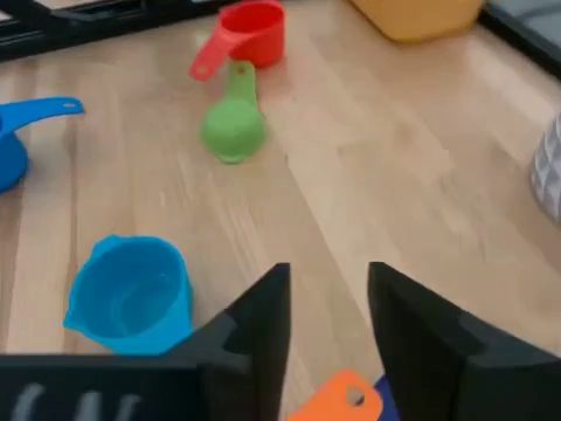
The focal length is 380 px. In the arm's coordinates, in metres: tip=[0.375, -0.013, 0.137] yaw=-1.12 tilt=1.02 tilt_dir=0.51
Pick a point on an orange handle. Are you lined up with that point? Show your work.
Orange handle: at (333, 395)
Spot straight below the gripper: (333, 393)
Offset right in the picture ≈ 0.000 m
Offset up in the picture ≈ -0.001 m
Picture right, in the arm's axes = (cos(yaw), sin(yaw)) = (cos(-1.12), sin(-1.12)) = (0.436, -0.900)
Picture up, in the arm's axes = (-sin(yaw), cos(yaw)) = (0.900, 0.436)
Move = offset right × picture right + offset up × picture up = 0.000 × (0.436, -0.900) + (-0.001) × (0.900, 0.436) = (-0.001, 0.000) m
New position = tip + move = (0.375, -0.013) + (-0.001, 0.000) = (0.374, -0.013) m
Distance to move = √((-0.001)² + 0.000²) = 0.001 m
Lined up (within 0.02 m)? 0.001 < 0.02, so yes
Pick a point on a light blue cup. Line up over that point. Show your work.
Light blue cup: at (131, 291)
Spot straight below the gripper: (333, 393)
Offset right in the picture ≈ -0.139 m
Offset up in the picture ≈ 0.067 m
Picture right, in the arm's axes = (cos(yaw), sin(yaw)) = (cos(-1.12), sin(-1.12)) = (0.436, -0.900)
Picture up, in the arm's axes = (-sin(yaw), cos(yaw)) = (0.900, 0.436)
Move = offset right × picture right + offset up × picture up = -0.139 × (0.436, -0.900) + 0.067 × (0.900, 0.436) = (0.000, 0.154) m
New position = tip + move = (0.375, -0.013) + (0.000, 0.154) = (0.375, 0.141) m
Distance to move = √(0.000² + 0.154²) = 0.154 m
Lined up before moving (within 0.02 m)? 0.154 ≥ 0.02, so no
